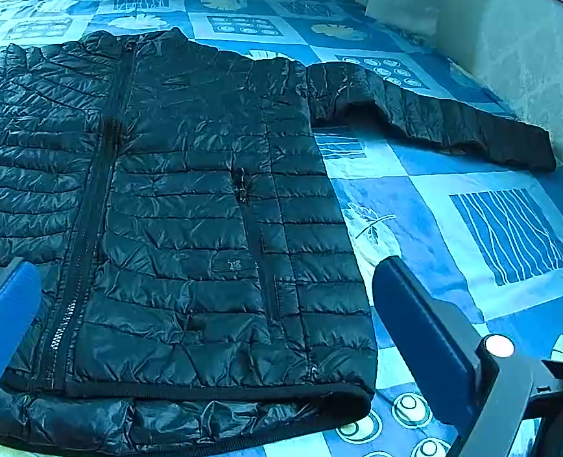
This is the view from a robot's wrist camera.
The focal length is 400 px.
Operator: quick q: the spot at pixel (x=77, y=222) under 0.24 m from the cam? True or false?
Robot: false
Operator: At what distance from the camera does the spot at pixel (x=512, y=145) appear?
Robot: 0.547 m
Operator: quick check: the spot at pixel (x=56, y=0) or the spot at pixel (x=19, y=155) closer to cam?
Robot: the spot at pixel (x=19, y=155)
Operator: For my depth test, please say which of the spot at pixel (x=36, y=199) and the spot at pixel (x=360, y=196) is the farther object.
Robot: the spot at pixel (x=360, y=196)
